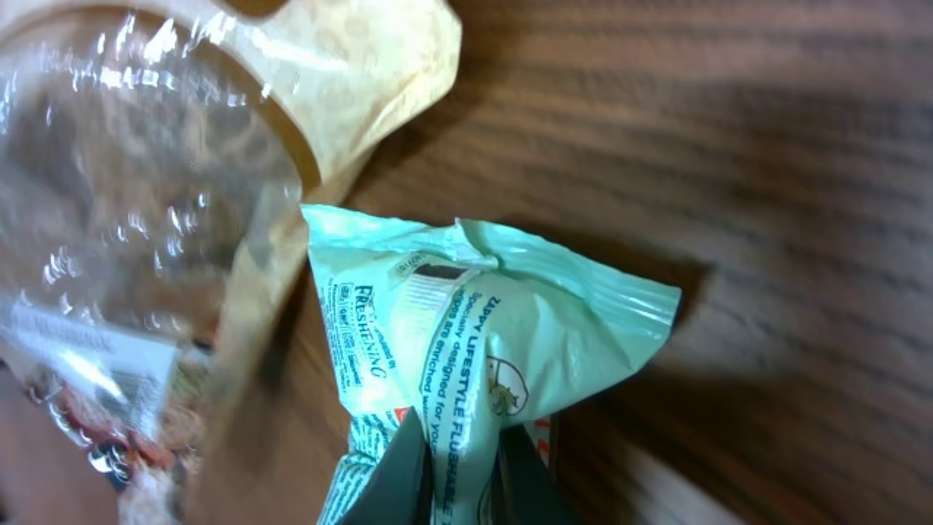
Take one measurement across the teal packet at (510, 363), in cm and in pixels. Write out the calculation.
Actual size ≈ 6.3 cm
Endpoints: (334, 363), (643, 363)
Size in pixels = 643 - 334 = 309 px
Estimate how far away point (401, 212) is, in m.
0.131
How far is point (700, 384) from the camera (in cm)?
9.1
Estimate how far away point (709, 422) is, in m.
0.091
